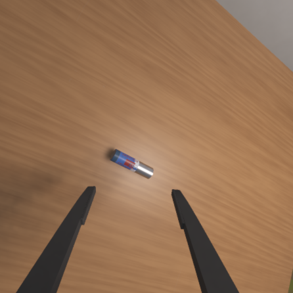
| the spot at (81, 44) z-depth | 0.22 meters. |
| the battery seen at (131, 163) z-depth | 0.23 meters. |
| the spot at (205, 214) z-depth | 0.30 meters. |
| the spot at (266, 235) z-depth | 0.37 meters. |
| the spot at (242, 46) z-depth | 0.35 meters. |
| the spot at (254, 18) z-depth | 0.46 meters. |
